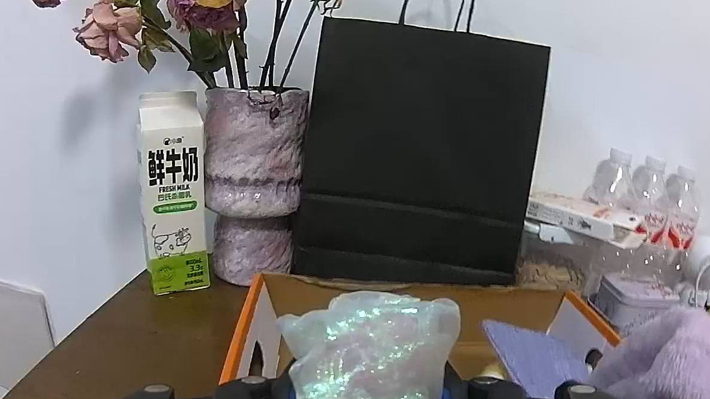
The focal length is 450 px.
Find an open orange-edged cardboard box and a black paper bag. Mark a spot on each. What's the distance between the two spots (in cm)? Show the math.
Open orange-edged cardboard box: pixel (245, 325), depth ≈ 33.1 cm
Black paper bag: pixel (421, 152), depth ≈ 47.4 cm
Difference across the image ≈ 22.3 cm
Depth difference = 47.4 − 33.1 = 14.3 cm
Total distance = √(difference across the image² + depth difference²) = √(22.3² + 14.3²) = 26.5 cm
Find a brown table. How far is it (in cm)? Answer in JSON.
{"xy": [93, 349], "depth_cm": 37.5}
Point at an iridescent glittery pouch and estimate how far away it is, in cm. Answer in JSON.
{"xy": [374, 385], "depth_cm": 10.8}
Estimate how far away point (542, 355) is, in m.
0.345
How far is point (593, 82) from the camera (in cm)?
52.5
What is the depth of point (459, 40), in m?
0.432
